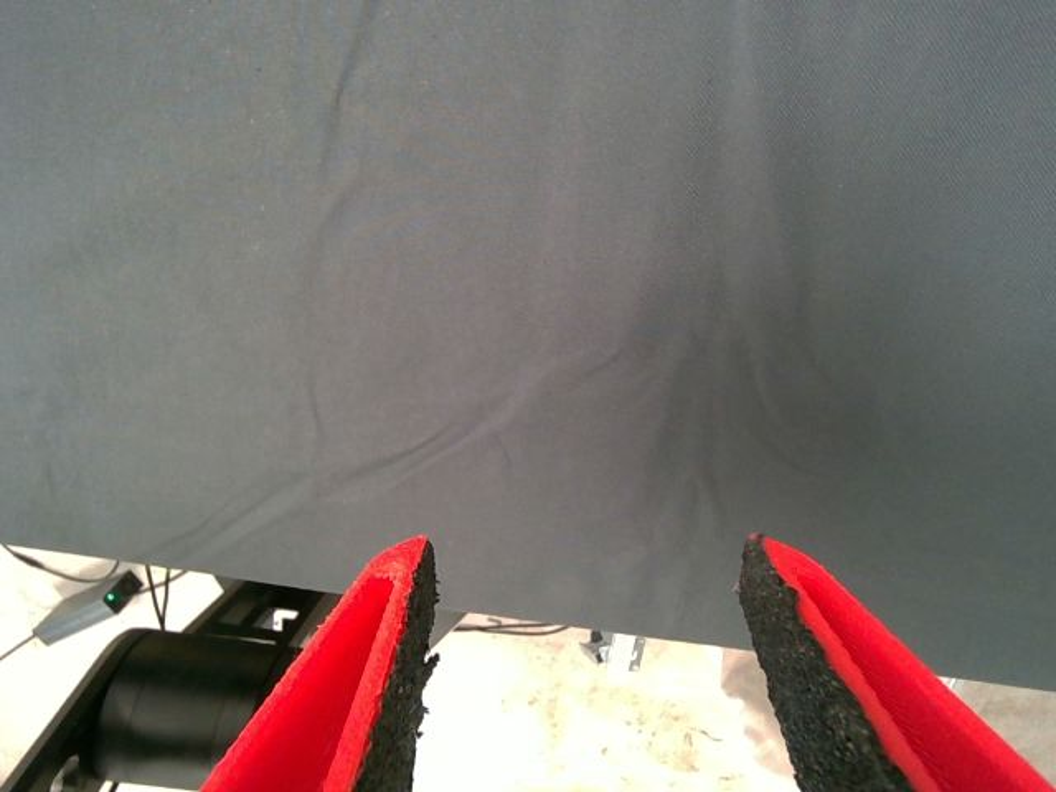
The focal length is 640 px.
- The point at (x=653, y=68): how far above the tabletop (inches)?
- 0.0 inches
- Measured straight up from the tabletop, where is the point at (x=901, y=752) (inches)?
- 7.7 inches
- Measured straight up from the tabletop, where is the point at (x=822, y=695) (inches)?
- 7.3 inches
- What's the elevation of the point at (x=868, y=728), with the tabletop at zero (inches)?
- 7.6 inches
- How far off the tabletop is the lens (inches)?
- 9.4 inches
